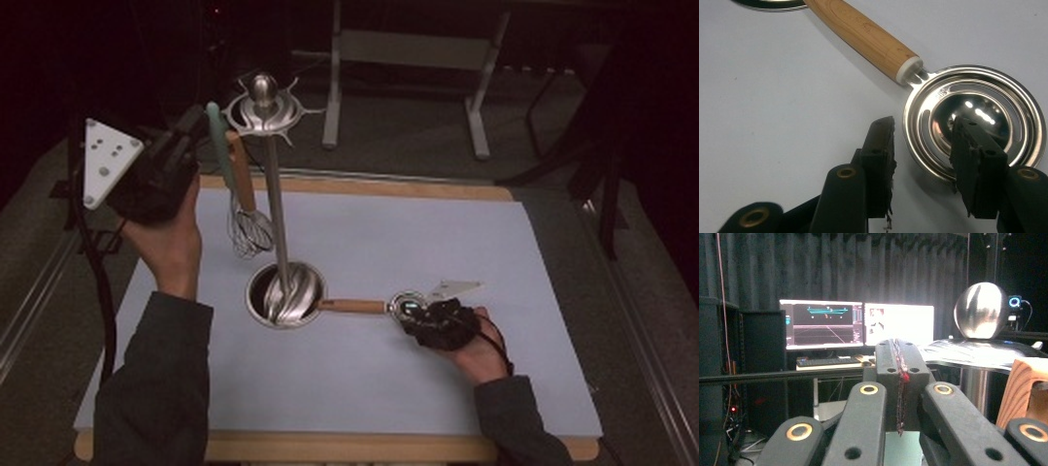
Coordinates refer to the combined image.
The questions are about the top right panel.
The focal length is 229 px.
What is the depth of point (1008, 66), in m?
0.152
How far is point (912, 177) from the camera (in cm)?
12.4
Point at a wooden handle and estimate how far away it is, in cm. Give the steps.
Pixel: (862, 40)
Edges: (851, 48), (873, 21)
Apparent size = √((873 − 851)² + (48 − 21)²) = 35 px
Real size ≈ 2.1 cm
Depth = focal length × real size / apparent size = 229 × 2.1 / 35 = 13.7 cm
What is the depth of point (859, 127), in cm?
13.8
